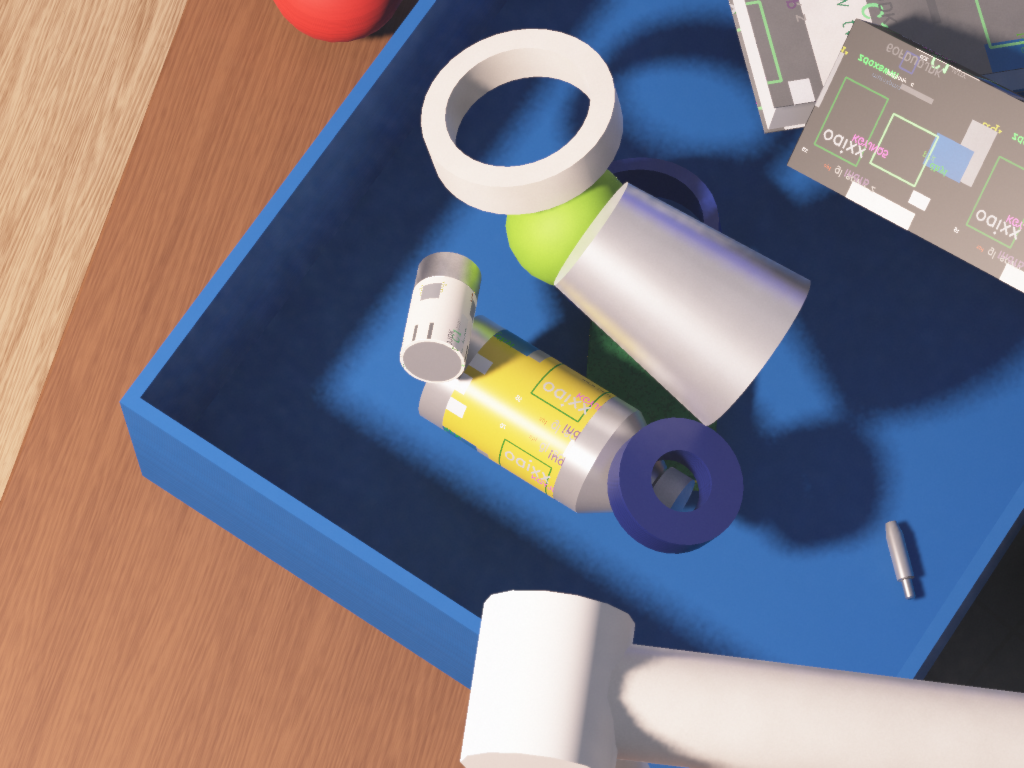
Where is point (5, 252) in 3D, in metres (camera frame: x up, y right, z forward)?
(0.099, -0.382, 2.613)

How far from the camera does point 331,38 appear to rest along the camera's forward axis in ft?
6.152

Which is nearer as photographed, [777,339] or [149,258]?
[777,339]

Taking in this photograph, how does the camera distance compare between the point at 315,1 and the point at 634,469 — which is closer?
the point at 634,469

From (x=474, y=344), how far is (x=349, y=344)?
0.108 meters

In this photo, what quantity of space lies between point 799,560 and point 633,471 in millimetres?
136

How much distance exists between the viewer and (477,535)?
5.943ft

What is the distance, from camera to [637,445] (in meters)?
1.723

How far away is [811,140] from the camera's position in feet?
5.798

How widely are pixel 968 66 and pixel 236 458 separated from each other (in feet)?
1.421

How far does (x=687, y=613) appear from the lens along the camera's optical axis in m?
1.798

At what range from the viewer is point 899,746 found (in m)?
1.247

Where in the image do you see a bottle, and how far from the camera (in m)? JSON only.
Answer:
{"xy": [542, 421], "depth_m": 1.745}

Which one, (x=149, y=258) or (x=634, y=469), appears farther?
(x=149, y=258)

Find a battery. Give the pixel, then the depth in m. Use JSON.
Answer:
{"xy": [441, 317], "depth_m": 1.729}

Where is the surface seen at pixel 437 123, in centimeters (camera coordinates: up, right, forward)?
(13.3, -3.8, 177.1)

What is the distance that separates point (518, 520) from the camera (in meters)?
1.814

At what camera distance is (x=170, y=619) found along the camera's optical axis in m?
1.799

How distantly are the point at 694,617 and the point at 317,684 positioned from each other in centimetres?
19.8
